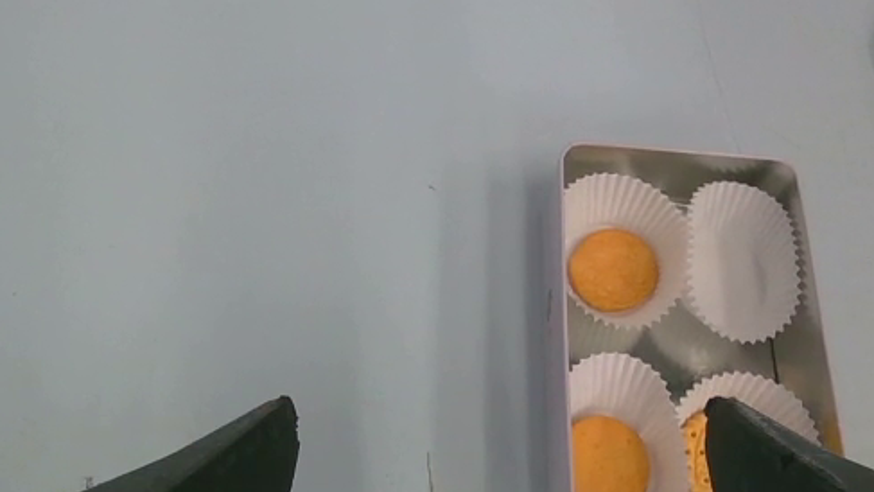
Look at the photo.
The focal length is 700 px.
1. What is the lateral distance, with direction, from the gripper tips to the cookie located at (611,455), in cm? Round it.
right: 5
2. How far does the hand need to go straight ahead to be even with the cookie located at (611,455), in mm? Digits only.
74
